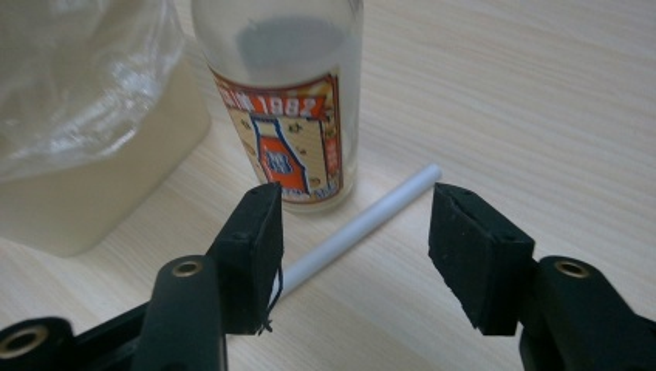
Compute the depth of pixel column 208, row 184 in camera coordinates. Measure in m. 0.228
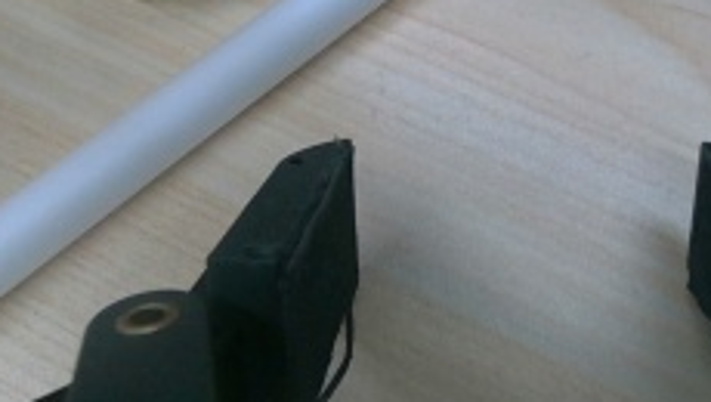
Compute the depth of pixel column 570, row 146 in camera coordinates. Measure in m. 0.115
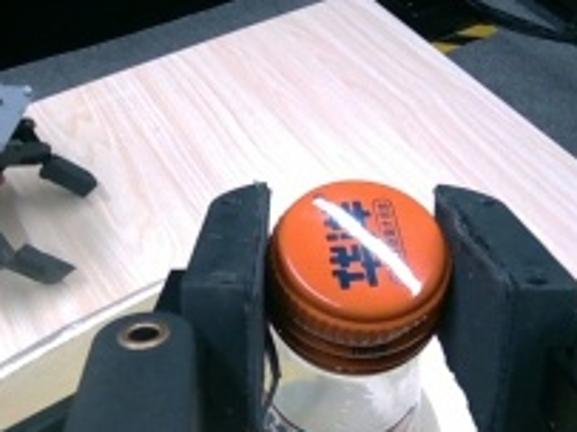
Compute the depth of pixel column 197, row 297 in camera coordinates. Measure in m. 0.074
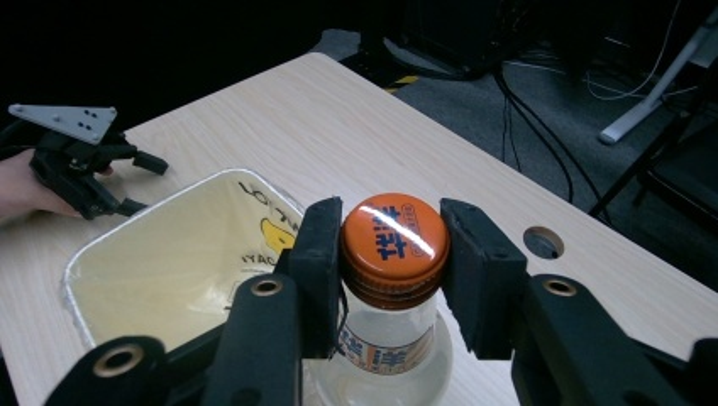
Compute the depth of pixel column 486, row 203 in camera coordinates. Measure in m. 0.493
